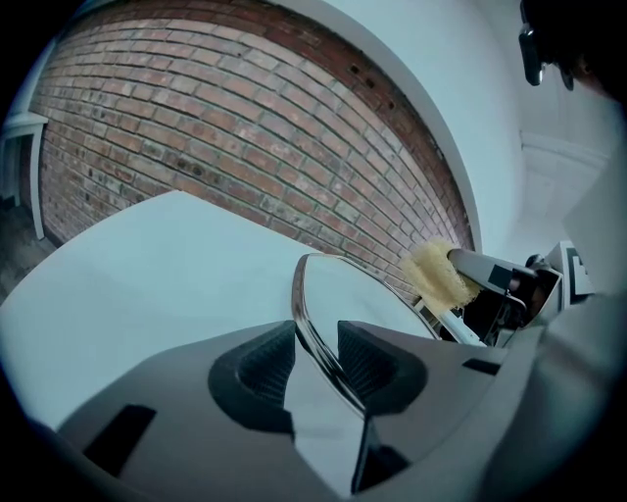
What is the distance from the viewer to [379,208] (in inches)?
23.56

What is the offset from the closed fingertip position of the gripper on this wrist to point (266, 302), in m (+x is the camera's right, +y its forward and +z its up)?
(-0.074, 0.080, -0.019)

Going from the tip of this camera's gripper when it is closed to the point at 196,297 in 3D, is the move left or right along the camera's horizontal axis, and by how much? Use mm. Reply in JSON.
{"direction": "left", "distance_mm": 137}

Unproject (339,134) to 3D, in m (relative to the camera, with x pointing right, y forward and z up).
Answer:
(0.080, 0.421, 0.386)

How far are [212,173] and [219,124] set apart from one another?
15.2cm

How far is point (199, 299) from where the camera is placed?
0.431 ft

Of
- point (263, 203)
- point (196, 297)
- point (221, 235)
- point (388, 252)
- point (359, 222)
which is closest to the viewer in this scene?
point (196, 297)

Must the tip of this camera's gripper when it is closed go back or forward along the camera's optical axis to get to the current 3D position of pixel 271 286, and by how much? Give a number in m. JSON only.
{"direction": "forward", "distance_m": 0.112}

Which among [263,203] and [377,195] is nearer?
[263,203]

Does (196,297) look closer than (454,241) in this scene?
Yes

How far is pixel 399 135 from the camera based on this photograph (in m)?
0.462

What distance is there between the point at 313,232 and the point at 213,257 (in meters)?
0.411

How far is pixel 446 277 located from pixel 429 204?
0.757 meters

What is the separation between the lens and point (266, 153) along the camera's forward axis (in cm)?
39.7

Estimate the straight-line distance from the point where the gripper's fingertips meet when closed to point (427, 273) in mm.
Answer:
138

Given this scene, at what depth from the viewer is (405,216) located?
2.159ft

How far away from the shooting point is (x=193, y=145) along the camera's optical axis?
0.316 m

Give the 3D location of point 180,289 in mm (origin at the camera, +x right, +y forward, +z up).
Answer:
(-145, 124, -43)

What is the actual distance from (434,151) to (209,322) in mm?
967

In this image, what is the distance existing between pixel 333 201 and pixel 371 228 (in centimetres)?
23.1

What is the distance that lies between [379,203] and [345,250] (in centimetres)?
25.4

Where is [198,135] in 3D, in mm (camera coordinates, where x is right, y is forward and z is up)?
(-351, 307, 342)

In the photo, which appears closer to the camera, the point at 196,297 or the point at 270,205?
the point at 196,297

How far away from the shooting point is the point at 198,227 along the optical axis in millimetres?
223

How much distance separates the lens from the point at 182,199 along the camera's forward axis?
10.06 inches

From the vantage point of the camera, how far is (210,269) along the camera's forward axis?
174mm

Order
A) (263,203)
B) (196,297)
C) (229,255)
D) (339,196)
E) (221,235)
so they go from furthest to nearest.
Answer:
1. (339,196)
2. (263,203)
3. (221,235)
4. (229,255)
5. (196,297)
